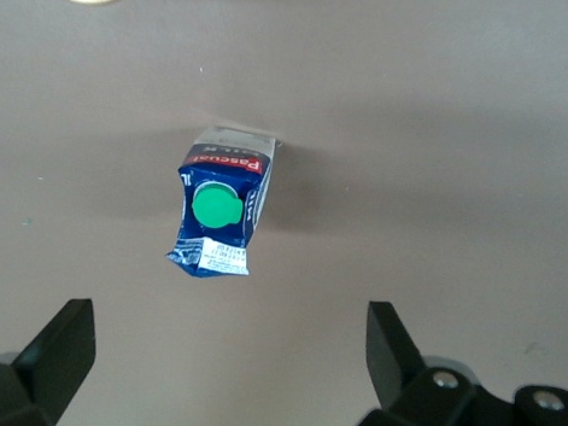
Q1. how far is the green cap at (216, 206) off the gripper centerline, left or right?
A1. My estimate is 2.1 centimeters left.

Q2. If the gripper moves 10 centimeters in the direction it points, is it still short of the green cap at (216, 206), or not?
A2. yes

